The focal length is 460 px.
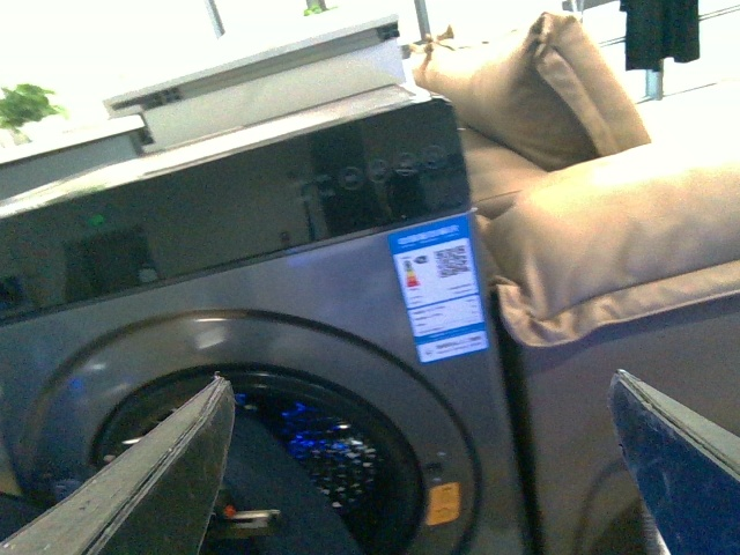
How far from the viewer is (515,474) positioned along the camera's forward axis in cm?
52.3

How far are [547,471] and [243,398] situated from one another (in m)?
0.366

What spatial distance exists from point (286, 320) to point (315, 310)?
3.0 centimetres

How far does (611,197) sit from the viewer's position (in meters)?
0.457

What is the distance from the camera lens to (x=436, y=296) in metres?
0.413

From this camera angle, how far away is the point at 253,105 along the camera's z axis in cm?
87.2

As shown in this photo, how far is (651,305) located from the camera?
0.417 m

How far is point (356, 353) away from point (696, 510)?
373 millimetres

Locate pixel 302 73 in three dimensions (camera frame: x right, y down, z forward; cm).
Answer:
(-12.6, -38.7, 84.8)

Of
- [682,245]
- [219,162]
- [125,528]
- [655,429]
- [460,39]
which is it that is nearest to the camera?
[125,528]

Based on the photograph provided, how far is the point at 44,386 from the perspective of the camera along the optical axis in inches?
17.80

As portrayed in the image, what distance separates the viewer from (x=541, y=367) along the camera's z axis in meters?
0.484

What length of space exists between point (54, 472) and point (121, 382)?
0.162m

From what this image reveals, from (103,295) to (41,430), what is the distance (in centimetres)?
19.2

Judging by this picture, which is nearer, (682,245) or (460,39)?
(682,245)

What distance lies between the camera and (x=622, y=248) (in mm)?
427

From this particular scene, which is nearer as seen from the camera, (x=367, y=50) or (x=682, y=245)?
(x=682, y=245)

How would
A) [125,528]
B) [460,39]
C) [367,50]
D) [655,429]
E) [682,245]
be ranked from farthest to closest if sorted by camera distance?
1. [460,39]
2. [367,50]
3. [682,245]
4. [655,429]
5. [125,528]

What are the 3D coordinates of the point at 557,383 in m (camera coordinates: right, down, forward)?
(0.200, 0.108, 0.490)

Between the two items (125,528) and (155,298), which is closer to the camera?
(125,528)

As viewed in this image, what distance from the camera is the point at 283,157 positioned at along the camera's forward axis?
36.5cm

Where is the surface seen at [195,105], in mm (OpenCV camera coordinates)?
(-334, -339, 876)

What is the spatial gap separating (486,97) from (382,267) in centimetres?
56.4
